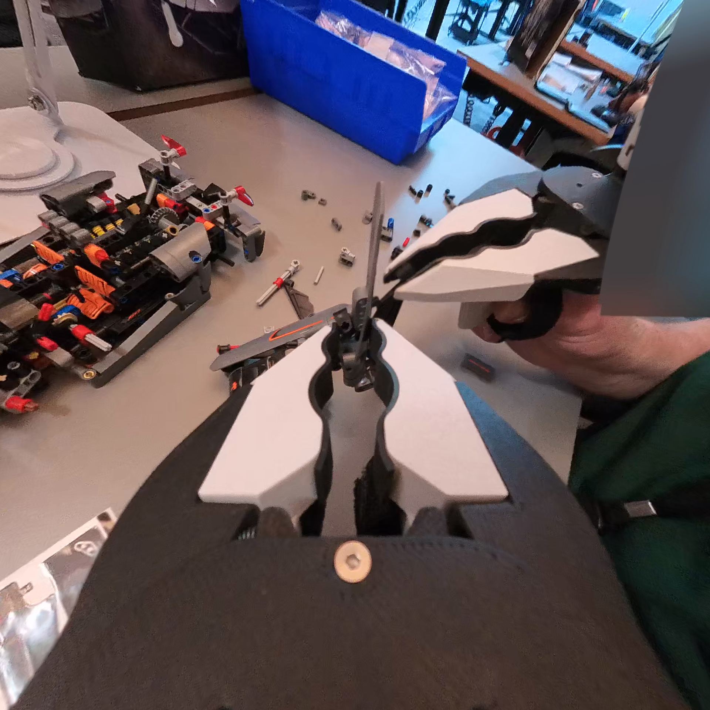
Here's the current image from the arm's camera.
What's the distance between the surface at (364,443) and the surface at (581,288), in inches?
about 6.2 inches
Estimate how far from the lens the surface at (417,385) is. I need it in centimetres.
about 9.3 centimetres
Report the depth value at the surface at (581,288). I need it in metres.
about 0.144 metres
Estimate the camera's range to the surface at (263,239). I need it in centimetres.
about 27.4 centimetres
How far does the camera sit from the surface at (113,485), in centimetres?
about 16.7 centimetres
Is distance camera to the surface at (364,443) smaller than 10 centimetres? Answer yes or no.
no
